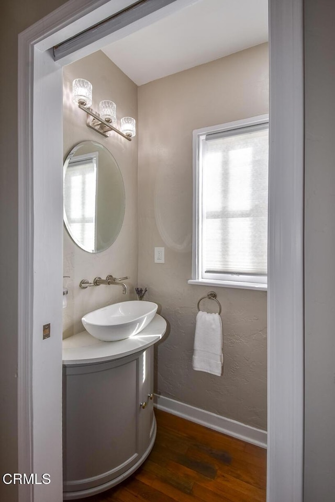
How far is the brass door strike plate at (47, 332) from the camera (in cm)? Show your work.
Edge pixels: (46, 323), (46, 339)
Physical size ≈ 5.9 cm
Size in the image = 339 - 323 = 16 px
Focal length ≈ 240 px
Distance from the camera = focal length · physical size / size in the image = 240 · 5.9 / 16 = 88.5 cm
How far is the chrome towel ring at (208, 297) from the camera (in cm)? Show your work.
Edge pixels: (196, 306), (221, 306)
Physical size ≈ 17.6 cm
Size in the image = 221 - 196 = 25 px
Distance from the camera = focal length · physical size / size in the image = 240 · 17.6 / 25 = 169.0 cm
